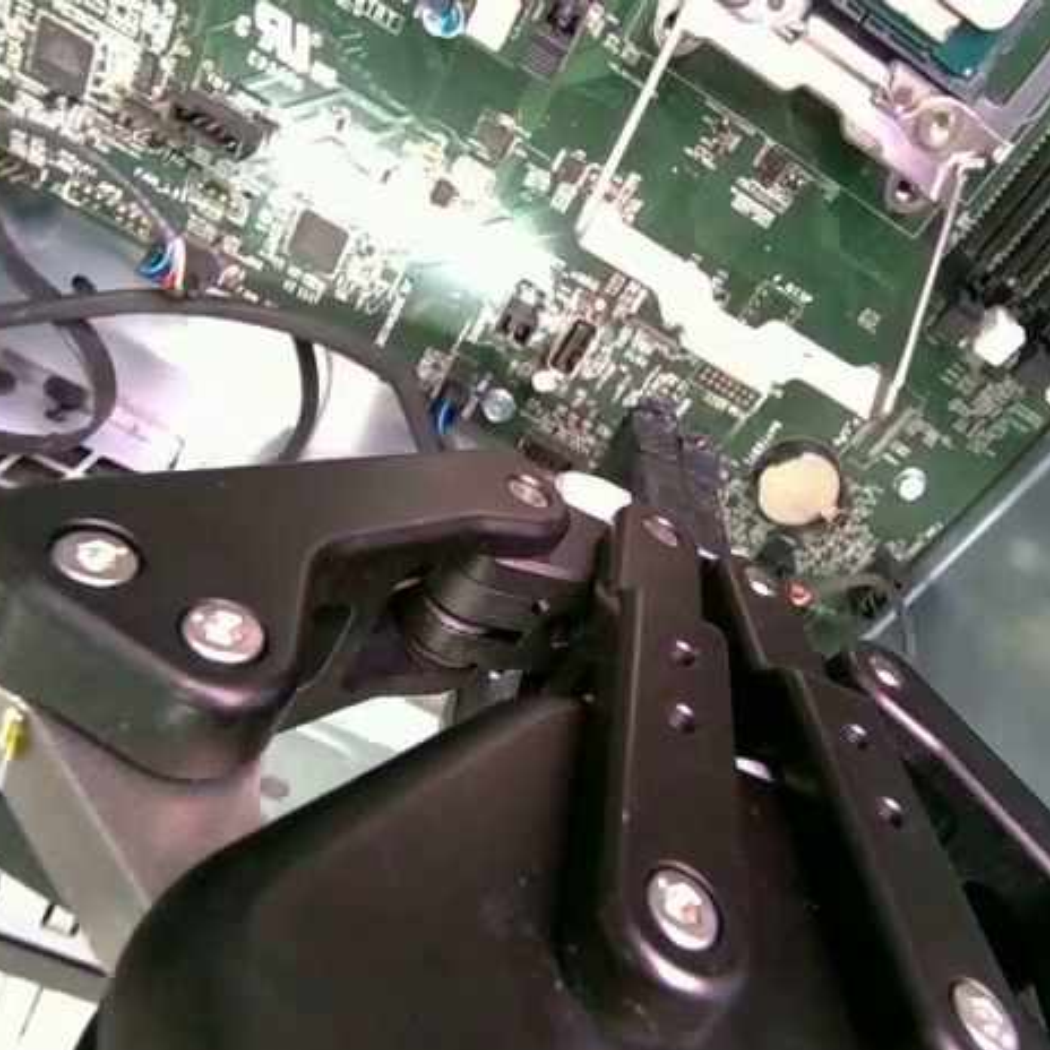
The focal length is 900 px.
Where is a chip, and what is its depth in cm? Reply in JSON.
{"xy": [59, 57], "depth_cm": 17.7}
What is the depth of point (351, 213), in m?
0.191
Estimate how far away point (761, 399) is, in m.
0.209
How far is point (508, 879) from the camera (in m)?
0.067
